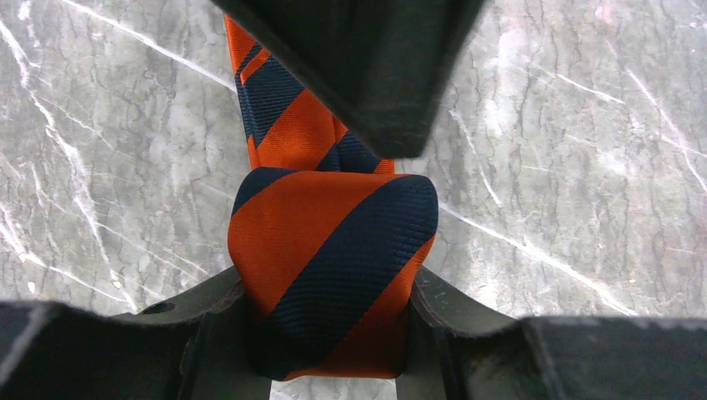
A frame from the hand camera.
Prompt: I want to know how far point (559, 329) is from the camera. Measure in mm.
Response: 34 mm.

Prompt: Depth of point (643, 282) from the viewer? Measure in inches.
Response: 6 in.

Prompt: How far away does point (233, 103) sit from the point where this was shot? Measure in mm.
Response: 157 mm.

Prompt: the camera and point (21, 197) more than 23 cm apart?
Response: No.

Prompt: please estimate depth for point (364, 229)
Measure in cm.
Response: 9 cm.

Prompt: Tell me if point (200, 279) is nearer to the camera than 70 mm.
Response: No.

